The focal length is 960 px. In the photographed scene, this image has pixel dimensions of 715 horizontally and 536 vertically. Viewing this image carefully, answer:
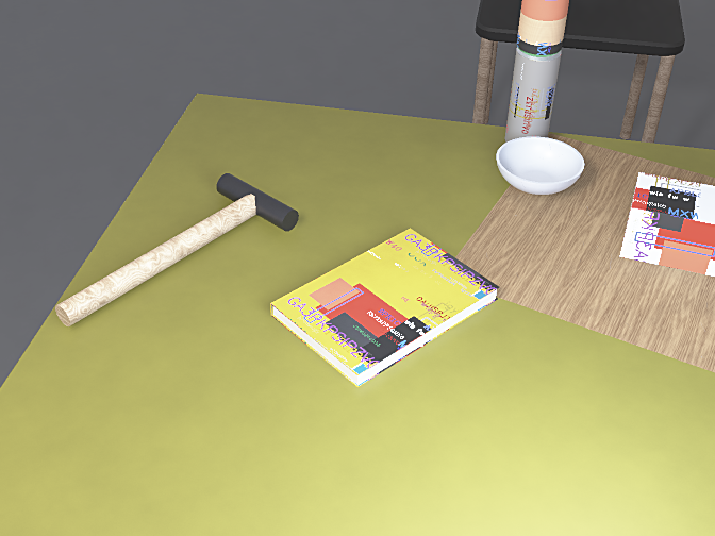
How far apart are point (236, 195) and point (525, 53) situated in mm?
380

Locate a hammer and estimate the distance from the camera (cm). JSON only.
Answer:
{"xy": [181, 247], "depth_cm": 103.5}

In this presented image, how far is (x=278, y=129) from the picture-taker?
126.7 cm

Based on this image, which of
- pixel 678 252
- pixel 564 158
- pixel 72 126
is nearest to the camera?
pixel 678 252

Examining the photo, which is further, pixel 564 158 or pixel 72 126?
pixel 72 126

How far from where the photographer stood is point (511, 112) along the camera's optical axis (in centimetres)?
120.9

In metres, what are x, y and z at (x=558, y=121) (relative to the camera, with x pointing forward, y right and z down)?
(2.673, 0.552, -0.403)

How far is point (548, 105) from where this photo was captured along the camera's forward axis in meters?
1.19

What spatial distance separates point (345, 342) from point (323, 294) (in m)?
0.07

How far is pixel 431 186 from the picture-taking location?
46.00 inches

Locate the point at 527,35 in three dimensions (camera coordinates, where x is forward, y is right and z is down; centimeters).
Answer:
(112.9, 19.7, -27.1)

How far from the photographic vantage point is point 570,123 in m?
2.67

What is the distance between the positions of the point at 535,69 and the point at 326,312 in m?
0.42

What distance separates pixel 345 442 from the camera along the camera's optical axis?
2.806ft

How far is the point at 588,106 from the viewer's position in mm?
2739

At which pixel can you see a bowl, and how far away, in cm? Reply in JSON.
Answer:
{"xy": [539, 165], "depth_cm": 119.7}

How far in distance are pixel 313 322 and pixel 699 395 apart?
0.37m

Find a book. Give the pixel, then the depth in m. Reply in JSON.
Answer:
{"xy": [383, 305], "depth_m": 0.973}

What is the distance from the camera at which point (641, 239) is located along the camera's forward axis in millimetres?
1045

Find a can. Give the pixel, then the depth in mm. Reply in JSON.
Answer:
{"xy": [532, 96], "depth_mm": 1175}

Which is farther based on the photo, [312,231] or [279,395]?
[312,231]
